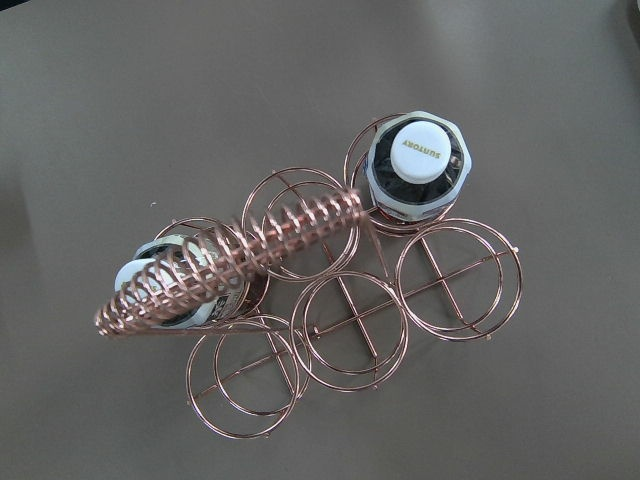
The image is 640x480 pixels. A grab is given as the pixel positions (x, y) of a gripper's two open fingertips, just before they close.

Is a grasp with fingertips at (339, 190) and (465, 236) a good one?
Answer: No

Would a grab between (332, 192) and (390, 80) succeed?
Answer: No

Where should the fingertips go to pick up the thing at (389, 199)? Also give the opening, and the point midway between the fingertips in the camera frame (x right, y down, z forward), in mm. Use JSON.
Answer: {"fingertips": [[353, 145], [483, 182]], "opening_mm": 83, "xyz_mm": [60, -49, 289]}

